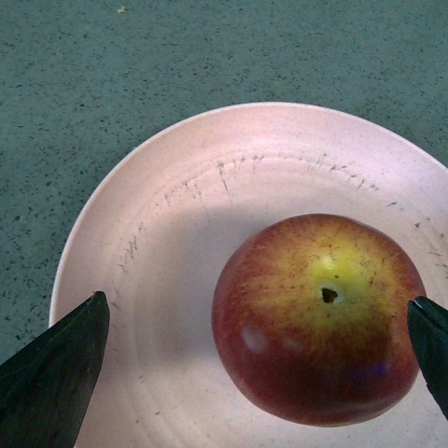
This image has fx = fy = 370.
Measured from the gripper fingertips, where does the apple sit? Use inches and the camera axes x forward, y left, z up, and give x, y, z.
Answer:
(0.5, -0.8, 0.1)
